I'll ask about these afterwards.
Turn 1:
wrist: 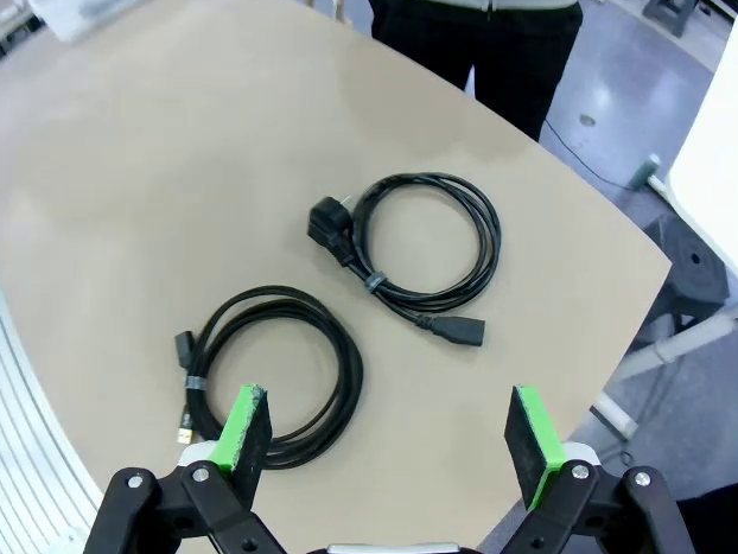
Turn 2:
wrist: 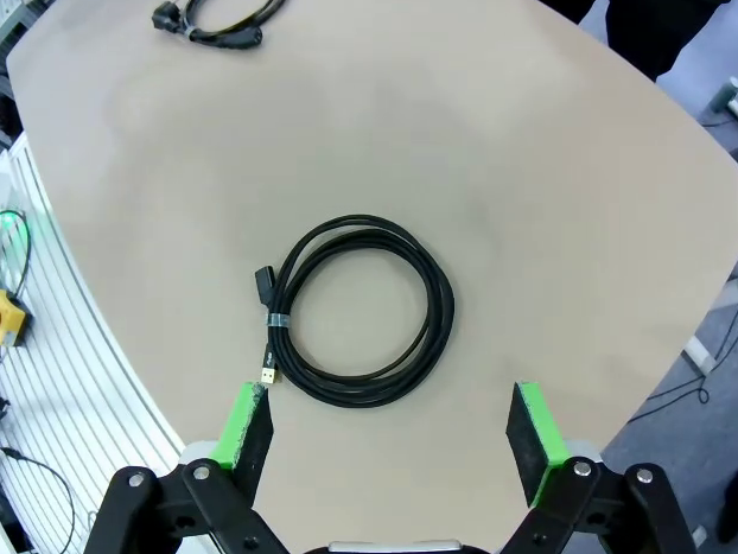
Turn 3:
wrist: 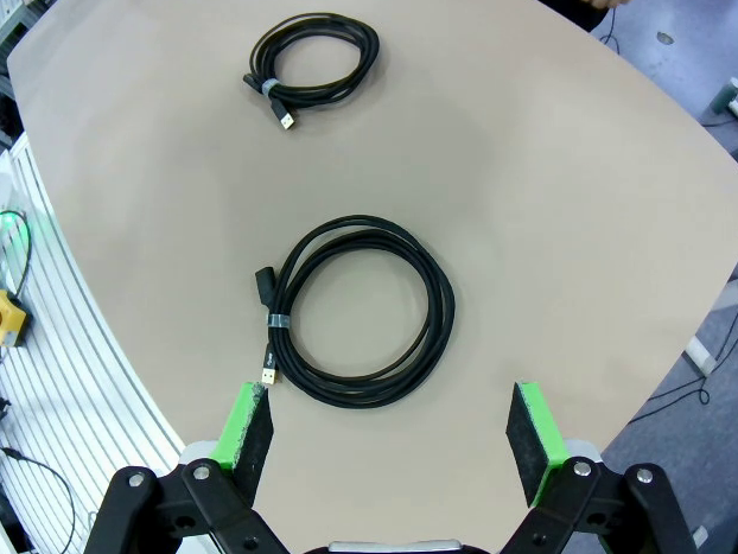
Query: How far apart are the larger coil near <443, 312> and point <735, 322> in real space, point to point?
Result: 1285 millimeters
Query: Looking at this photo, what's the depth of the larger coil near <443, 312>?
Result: 339 millimeters
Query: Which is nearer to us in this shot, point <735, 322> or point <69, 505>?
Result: point <69, 505>
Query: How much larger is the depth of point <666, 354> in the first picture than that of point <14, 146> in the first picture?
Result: 285 millimeters
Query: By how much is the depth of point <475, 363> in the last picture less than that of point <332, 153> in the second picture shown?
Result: 62 millimeters
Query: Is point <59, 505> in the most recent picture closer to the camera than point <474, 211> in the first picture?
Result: no
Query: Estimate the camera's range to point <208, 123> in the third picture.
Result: 432 millimeters
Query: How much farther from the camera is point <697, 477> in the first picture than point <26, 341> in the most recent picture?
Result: 434 millimeters
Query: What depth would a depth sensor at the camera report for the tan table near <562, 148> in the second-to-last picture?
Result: 361 millimeters
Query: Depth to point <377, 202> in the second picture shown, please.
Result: 378 millimeters
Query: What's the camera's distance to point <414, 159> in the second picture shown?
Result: 381 millimeters
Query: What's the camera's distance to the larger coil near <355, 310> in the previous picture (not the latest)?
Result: 359 millimeters
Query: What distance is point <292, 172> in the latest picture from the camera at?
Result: 399 millimeters
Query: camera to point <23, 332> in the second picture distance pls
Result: 605 millimeters
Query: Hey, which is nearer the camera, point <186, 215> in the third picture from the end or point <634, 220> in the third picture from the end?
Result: point <186, 215> in the third picture from the end
